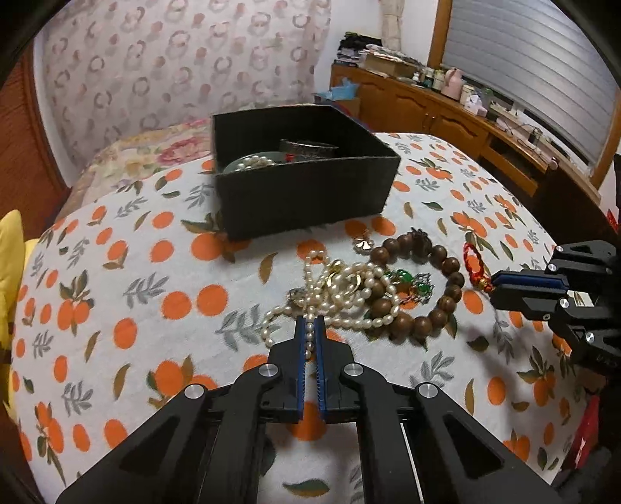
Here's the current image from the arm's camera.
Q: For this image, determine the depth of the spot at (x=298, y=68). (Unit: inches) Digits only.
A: 59.1
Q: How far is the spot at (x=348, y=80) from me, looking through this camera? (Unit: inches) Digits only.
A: 60.3
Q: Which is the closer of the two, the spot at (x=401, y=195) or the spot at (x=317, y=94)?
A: spot at (x=401, y=195)
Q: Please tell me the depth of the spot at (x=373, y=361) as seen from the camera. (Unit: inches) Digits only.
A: 4.8
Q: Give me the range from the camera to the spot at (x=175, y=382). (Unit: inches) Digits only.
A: 4.0
